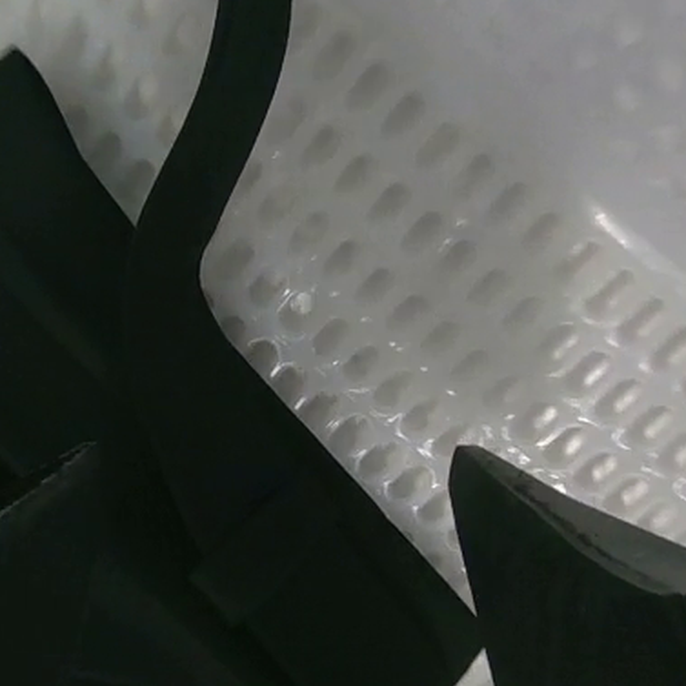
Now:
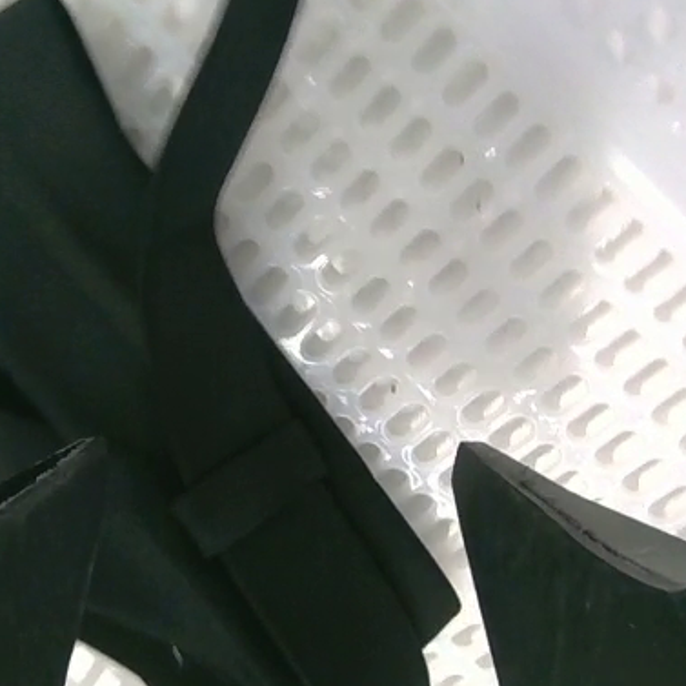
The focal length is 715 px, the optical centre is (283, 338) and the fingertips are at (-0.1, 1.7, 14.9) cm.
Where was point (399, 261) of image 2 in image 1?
[387, 327]
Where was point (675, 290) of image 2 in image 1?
[670, 336]
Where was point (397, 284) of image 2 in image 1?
[387, 350]
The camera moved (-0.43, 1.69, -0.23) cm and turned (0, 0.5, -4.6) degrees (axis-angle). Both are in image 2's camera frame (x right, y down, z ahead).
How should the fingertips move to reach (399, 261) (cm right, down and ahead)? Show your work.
In image 1: (387, 327)
Lens distortion: small
With the camera's turn undone = (387, 327) rotated by (0, -0.5, 4.6) degrees = (381, 335)
Shift in y = 335 - 261 = 74 px
Pixels from centre = 335 - 338 = -3 px
Depth = (focal length × move down - pixels from centre × move ahead) / shift = (715 × 1.69 - (-3) × (-0.23)) / 74 = (1208.35 - 0.69) / 74 = 1207.66 / 74 = 16.3 cm
Right of the camera = (x - centre x) × depth / focal length = (399 - 283) × 16.3 / 715 = 2.6 cm
Down from the camera = (y - centre y) × depth / focal length = (261 - 338) × 16.3 / 715 = -1.8 cm
Offset = (right, down, depth) - fingertips = (2.6, -1.8, 16.3) - (-0.1, 1.7, 14.9) = (2.7, -3.5, 1.4) cm
Would closing now pinch that exact spot? no
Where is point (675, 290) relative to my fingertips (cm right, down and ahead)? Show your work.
In image 1: (670, 336)
Lens distortion: small
With the camera's turn undone = (670, 336) rotated by (0, -0.5, 4.6) degrees = (661, 367)
Shift in y = 367 - 290 = 77 px
Pixels from centre = 367 - 338 = 29 px
Depth = (focal length × move down - pixels from centre × move ahead) / shift = (715 × 1.69 - 29 × (-0.23)) / 77 = (1208.35 - (-6.67)) / 77 = 1215.02 / 77 = 15.8 cm
Right of the camera = (x - centre x) × depth / focal length = (675 - 283) × 15.8 / 715 = 8.7 cm
Down from the camera = (y - centre y) × depth / focal length = (290 - 338) × 15.8 / 715 = -1.1 cm
Offset = (right, down, depth) - fingertips = (8.7, -1.1, 15.8) - (-0.1, 1.7, 14.9) = (8.8, -2.8, 0.9) cm
Would closing now pinch that exact spot? no
